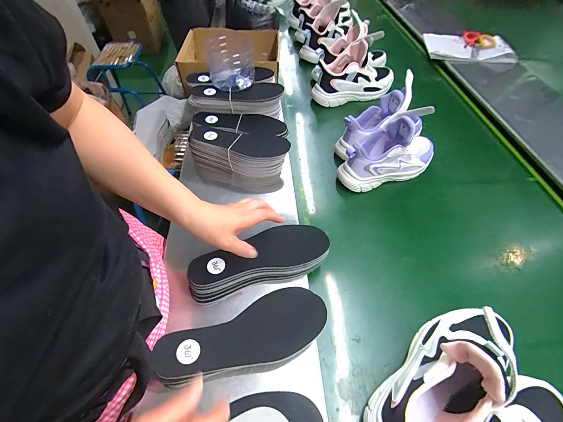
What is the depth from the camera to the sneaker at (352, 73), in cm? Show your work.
Edges: (310, 73), (393, 74)
Real size parallel to the image plane ≈ 23.2 cm
Apparent size = sqrt((393 - 310)^2 + (74 - 73)^2) = 83 px
Focal length ≈ 280 px
Distance = focal length * real size / apparent size = 280 * 23.2 / 83 = 78.3 cm
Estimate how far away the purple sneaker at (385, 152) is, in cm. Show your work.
Edges: (337, 178), (421, 124)
Real size parallel to the image plane ≈ 21.3 cm
Apparent size = sqrt((421 - 337)^2 + (178 - 124)^2) = 100 px
Distance = focal length * real size / apparent size = 280 * 21.3 / 100 = 59.6 cm
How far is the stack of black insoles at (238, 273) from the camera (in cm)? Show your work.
Edges: (188, 280), (329, 240)
Real size parallel to the image plane ≈ 23.6 cm
Apparent size = sqrt((329 - 188)^2 + (280 - 240)^2) = 147 px
Distance = focal length * real size / apparent size = 280 * 23.6 / 147 = 45.0 cm
